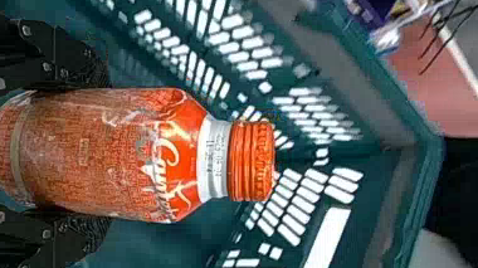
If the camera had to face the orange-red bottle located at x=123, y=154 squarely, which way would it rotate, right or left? left
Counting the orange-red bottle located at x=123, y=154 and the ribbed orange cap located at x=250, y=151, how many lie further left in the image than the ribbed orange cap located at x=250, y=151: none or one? one
